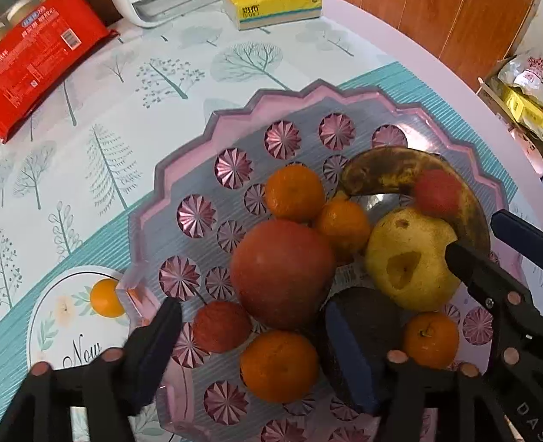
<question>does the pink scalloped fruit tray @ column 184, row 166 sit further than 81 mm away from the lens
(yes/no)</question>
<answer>yes</answer>
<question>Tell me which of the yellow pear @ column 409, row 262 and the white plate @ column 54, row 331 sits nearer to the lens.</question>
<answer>the yellow pear</answer>
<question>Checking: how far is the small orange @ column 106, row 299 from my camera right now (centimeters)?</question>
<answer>~16.9 cm</answer>
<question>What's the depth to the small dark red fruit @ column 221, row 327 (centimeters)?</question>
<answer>~13.3 cm</answer>
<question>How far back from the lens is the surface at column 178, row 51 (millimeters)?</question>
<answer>~308 mm</answer>
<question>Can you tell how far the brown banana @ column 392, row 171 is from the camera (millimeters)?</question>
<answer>~167 mm</answer>
